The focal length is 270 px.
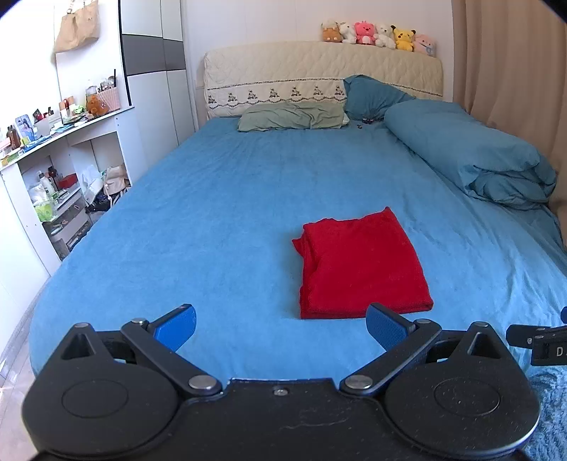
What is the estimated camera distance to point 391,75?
143.3 cm

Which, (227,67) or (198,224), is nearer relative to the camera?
(198,224)

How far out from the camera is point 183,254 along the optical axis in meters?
0.540

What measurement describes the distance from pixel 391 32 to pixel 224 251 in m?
1.945

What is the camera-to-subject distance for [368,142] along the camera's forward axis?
3.673ft

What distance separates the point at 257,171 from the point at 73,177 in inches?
39.03

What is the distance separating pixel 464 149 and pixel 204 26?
6.354 ft

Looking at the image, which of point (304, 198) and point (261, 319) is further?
point (304, 198)

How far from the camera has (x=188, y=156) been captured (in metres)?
1.072

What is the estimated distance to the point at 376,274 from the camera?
0.456 meters

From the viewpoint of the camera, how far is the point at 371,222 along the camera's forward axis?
0.557 meters

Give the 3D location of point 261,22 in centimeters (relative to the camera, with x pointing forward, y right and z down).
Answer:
(137.5, -14.3, -160.4)

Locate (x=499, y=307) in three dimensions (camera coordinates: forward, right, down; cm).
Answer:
(36.7, 41.6, 11.5)

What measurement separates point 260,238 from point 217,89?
1563 mm

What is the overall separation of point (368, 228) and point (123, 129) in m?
1.112

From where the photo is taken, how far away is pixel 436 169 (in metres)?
0.815

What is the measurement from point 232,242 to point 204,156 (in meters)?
0.650

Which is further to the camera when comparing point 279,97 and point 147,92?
point 279,97

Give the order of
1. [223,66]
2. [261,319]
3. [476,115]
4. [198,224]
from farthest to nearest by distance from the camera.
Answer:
[223,66]
[476,115]
[198,224]
[261,319]

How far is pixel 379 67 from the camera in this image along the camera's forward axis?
1.416 metres

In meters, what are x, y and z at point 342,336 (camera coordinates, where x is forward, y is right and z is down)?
(0.369, 0.090, 0.133)

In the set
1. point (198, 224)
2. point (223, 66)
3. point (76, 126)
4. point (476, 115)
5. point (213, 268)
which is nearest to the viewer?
point (213, 268)

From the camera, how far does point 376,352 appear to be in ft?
1.120
